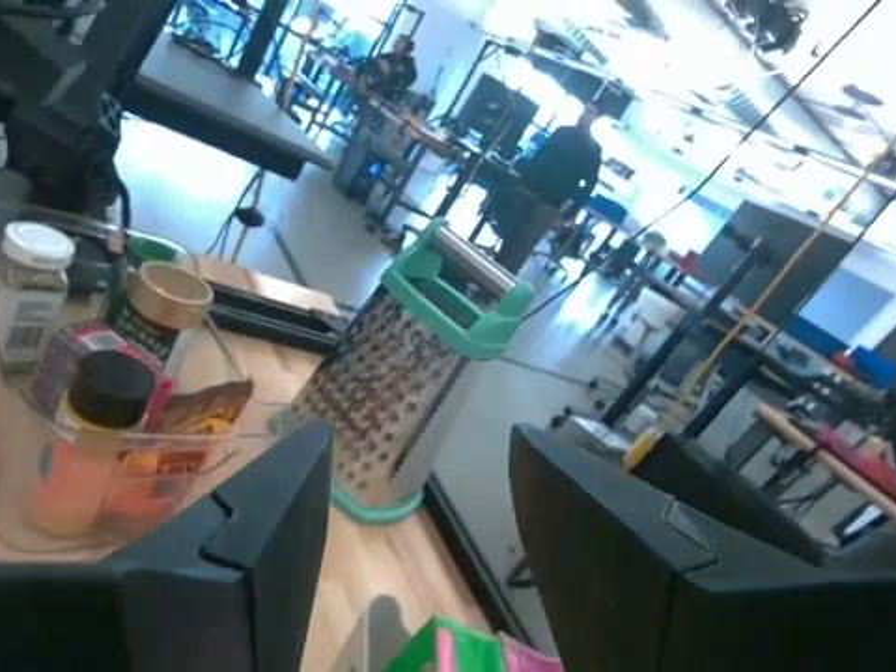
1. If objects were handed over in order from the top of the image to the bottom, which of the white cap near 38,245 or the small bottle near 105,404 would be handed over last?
the small bottle
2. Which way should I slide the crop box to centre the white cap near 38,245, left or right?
left
